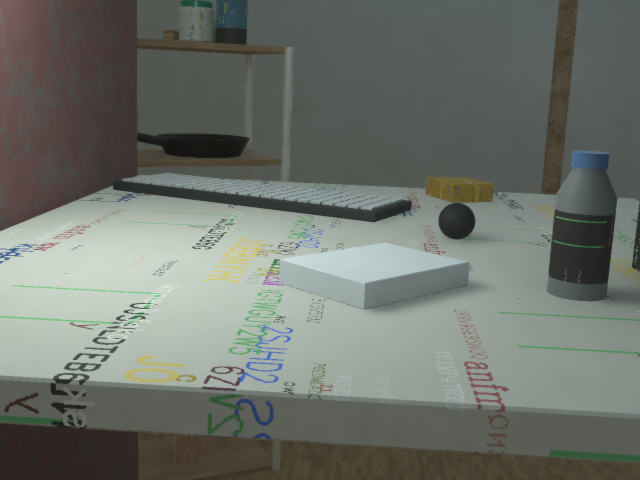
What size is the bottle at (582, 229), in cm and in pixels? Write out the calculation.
Actual span ~ 12.7 cm
Opposite edges: (575, 299), (591, 151)
Apparent span = sqrt((591 - 575)**2 + (299 - 151)**2) = 149 px
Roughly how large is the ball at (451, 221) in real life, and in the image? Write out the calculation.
Actual span ~ 4.1 cm
Opposite edges: (438, 221), (474, 221)
Apparent span = 474 - 438 = 36 px
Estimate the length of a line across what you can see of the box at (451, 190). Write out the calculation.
Actual span ~ 10.8 cm
Opposite edges: (426, 190), (492, 190)
Apparent span = 492 - 426 = 66 px
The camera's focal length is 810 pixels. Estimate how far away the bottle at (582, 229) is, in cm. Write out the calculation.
Distance = focal length * actual span / apparent span = 810 * 12.7 / 149 = 69.0 cm
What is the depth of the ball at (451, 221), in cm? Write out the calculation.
Distance = focal length * actual span / apparent span = 810 * 4.1 / 36 = 92.2 cm
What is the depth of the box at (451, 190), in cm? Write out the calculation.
Distance = focal length * actual span / apparent span = 810 * 10.8 / 66 = 132.5 cm
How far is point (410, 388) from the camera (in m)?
0.479
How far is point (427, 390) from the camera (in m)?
0.477
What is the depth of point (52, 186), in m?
1.049
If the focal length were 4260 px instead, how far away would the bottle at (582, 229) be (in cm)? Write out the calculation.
Distance = focal length * actual span / apparent span = 4260 * 12.7 / 149 = 363.1 cm
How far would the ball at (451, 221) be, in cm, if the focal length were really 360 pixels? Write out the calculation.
Distance = focal length * actual span / apparent span = 360 * 4.1 / 36 = 41.0 cm
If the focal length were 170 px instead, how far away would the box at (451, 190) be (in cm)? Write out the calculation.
Distance = focal length * actual span / apparent span = 170 * 10.8 / 66 = 27.8 cm
